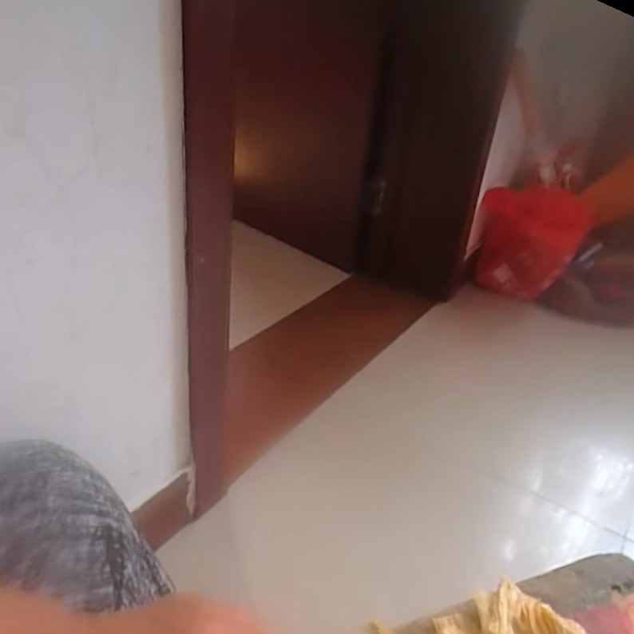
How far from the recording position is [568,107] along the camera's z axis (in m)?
1.48

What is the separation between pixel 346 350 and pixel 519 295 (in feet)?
2.00

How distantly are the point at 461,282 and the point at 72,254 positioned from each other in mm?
1411

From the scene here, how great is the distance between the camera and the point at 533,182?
1645 millimetres

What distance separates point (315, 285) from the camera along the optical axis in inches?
67.83

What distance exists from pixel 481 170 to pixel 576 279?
0.42m

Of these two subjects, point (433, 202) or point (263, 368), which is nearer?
point (263, 368)

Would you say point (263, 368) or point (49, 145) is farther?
point (263, 368)

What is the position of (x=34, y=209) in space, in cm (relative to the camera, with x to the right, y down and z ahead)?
(-25.2, -9.6, 50.0)

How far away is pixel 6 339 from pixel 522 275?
4.764 ft

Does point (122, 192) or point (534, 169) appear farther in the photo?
point (534, 169)

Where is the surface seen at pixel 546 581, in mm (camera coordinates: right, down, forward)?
(153, 177, 374)

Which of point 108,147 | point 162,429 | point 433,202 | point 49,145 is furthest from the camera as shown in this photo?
point 433,202

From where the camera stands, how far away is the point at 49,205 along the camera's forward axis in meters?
0.51

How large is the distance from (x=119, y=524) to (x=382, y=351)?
1018mm

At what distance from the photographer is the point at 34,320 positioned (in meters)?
0.54

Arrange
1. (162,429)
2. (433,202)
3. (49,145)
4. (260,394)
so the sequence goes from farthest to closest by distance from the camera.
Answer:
(433,202) > (260,394) > (162,429) > (49,145)

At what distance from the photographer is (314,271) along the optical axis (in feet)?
5.73

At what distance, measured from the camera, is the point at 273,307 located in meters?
1.67

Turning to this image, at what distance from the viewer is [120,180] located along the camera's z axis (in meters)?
0.57

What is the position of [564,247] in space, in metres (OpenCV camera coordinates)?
(0.692, -0.193, 1.569)

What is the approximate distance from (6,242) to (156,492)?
438 millimetres

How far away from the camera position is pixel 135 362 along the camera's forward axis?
668 millimetres
